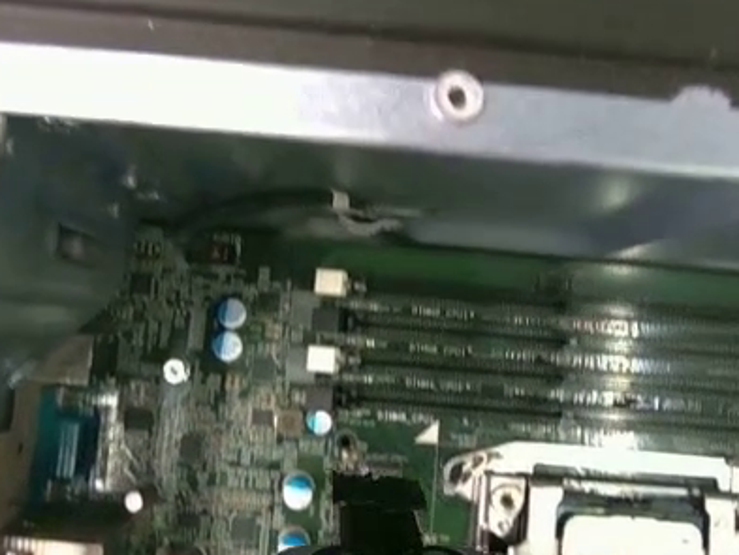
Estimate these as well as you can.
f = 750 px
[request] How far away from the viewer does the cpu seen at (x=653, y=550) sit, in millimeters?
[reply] Maybe 211 mm.
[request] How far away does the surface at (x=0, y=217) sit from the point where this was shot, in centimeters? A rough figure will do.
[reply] I'd say 10 cm.
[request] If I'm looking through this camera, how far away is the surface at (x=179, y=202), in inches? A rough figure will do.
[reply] Approximately 7 in.
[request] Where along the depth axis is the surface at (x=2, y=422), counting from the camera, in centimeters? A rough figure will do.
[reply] I'd say 18 cm.
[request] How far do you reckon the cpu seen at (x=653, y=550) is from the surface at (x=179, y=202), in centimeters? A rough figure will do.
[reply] 16 cm
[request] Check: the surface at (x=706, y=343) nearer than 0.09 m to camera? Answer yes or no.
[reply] No.
